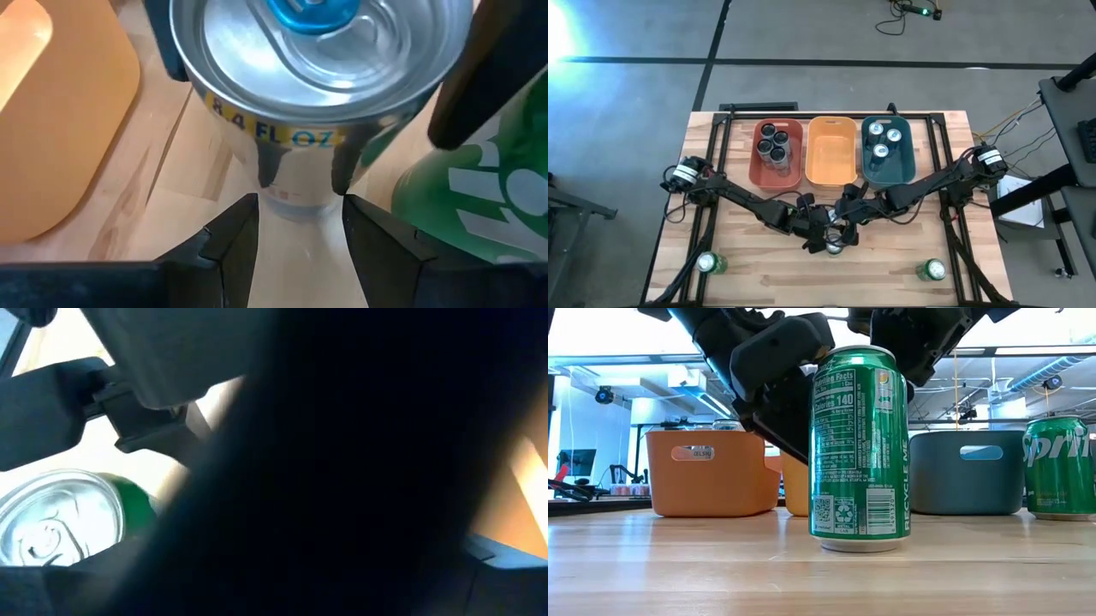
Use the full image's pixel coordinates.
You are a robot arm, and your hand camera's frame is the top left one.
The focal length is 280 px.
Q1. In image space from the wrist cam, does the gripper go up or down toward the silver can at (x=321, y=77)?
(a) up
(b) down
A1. a

